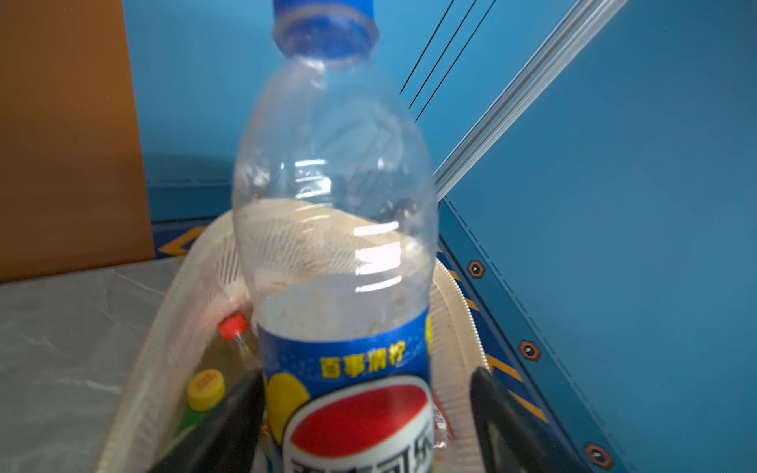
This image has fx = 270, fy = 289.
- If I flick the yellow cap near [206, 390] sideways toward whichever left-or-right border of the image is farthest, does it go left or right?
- Right
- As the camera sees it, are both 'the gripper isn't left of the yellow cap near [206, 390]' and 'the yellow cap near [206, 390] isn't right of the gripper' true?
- Yes
